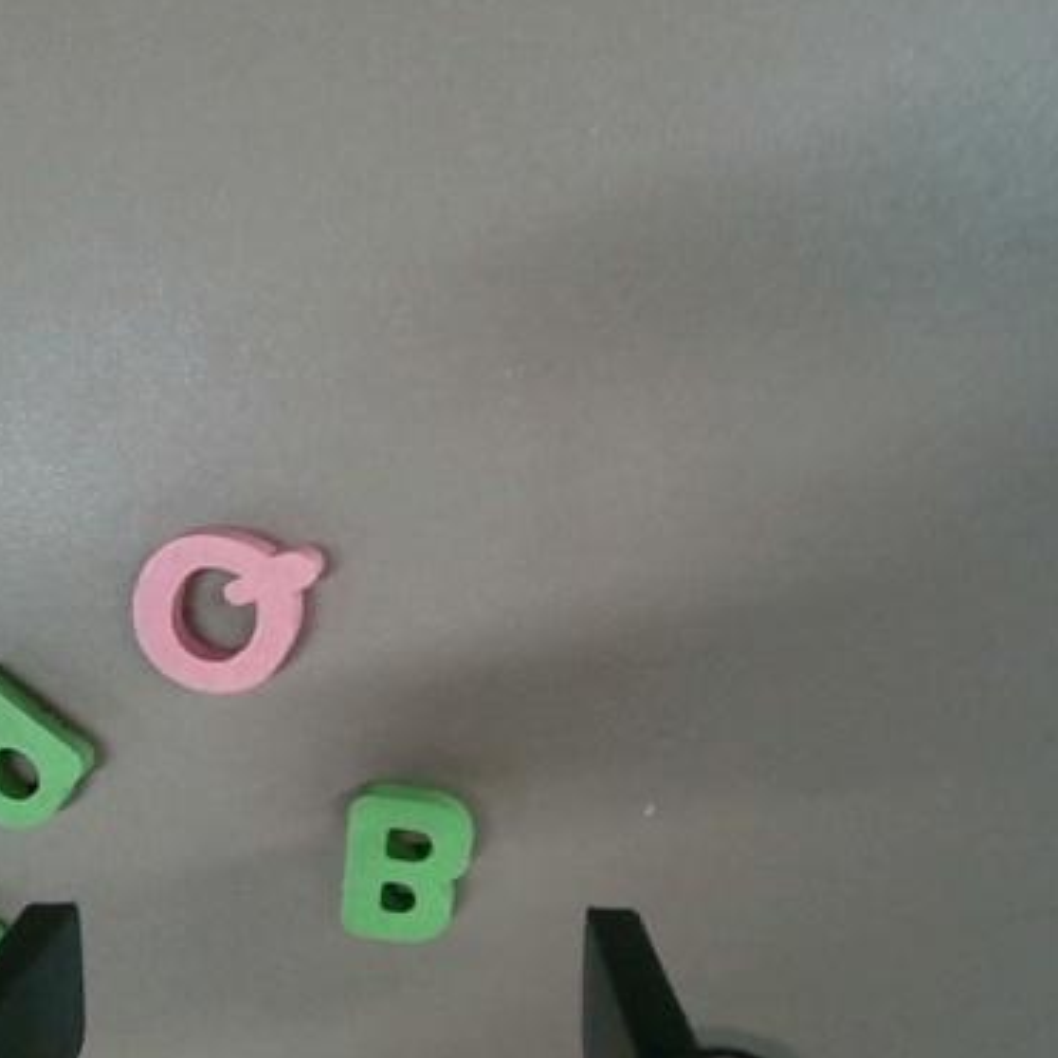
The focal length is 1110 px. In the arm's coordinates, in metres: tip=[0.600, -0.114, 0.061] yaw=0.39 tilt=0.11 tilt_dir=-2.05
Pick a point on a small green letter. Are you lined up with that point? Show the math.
Small green letter: at (405, 831)
Going straight down, the gripper lands at: (371, 835)
Gap right in the picture ≈ 0.007 m
Gap up in the picture ≈ -0.002 m
Picture right, in the arm's axes = (cos(yaw), sin(yaw)) = (cos(0.39), sin(0.39)) = (0.925, 0.380)
Picture up, in the arm's axes = (-sin(yaw), cos(yaw)) = (-0.380, 0.925)
Move = gap right × picture right + gap up × picture up = 0.007 × (0.925, 0.380) + (-0.002) × (-0.380, 0.925) = (0.007, 0.001) m
Goal = tip + move = (0.600, -0.114) + (0.007, 0.001) = (0.607, -0.113) m
Length of the move = √(0.007² + 0.001²) = 0.007 m
Lined up (within 0.02 m)? 0.007 < 0.02, so yes
